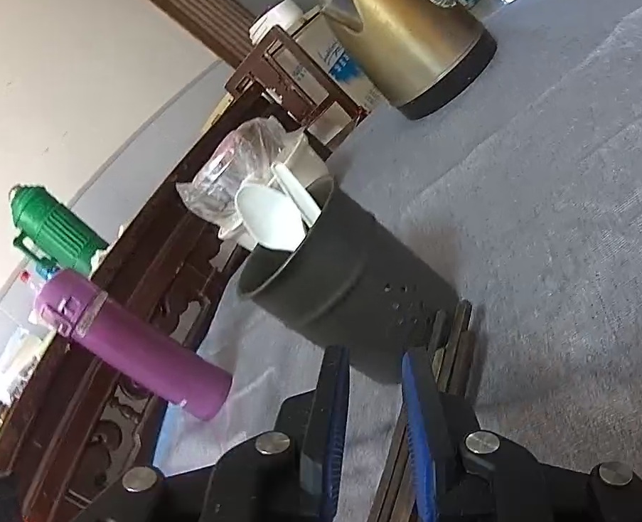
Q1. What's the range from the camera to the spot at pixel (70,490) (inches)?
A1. 18.8in

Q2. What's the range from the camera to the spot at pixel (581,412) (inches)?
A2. 5.4in

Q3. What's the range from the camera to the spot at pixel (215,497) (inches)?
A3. 2.6in

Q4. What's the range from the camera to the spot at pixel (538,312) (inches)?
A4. 7.4in

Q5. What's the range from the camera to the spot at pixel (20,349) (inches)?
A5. 45.8in

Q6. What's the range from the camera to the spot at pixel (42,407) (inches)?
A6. 19.6in

